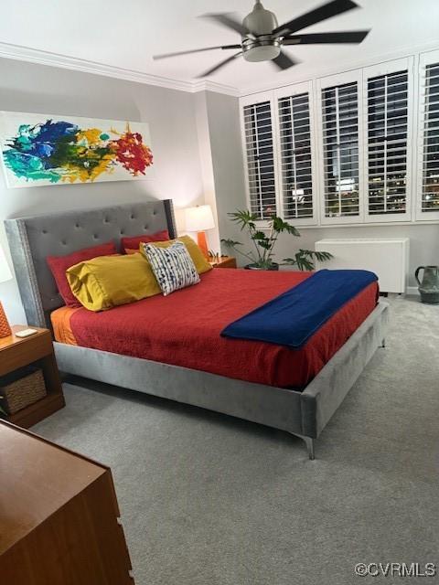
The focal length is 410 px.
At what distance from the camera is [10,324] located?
313 cm

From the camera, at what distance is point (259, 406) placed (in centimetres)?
222

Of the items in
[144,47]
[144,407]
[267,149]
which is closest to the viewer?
[144,407]

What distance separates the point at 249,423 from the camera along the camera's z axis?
2.50 meters

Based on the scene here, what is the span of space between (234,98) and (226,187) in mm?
1149

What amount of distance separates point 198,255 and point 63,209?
4.06ft

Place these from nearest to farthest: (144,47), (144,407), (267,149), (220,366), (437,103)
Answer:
1. (220,366)
2. (144,407)
3. (144,47)
4. (437,103)
5. (267,149)

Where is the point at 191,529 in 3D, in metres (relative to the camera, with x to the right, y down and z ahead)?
(-0.12, 1.02, 1.75)

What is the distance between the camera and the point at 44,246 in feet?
10.3

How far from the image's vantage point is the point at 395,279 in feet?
14.9

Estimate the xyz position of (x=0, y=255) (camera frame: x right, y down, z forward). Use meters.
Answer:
(-1.39, -0.23, 2.60)

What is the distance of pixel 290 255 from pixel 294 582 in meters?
4.32

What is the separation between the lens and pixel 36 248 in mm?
3084

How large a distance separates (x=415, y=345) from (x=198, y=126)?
133 inches

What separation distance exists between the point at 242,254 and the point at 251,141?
1479 mm

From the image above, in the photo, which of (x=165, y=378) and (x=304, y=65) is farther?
(x=304, y=65)

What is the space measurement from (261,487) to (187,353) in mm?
833

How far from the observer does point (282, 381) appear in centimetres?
213

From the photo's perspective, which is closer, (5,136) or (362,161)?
(5,136)

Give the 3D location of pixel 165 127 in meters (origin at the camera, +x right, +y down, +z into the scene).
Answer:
(-0.58, -1.78, 4.42)

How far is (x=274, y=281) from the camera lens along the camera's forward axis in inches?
130

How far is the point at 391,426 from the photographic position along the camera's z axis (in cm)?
234

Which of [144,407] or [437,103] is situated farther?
[437,103]
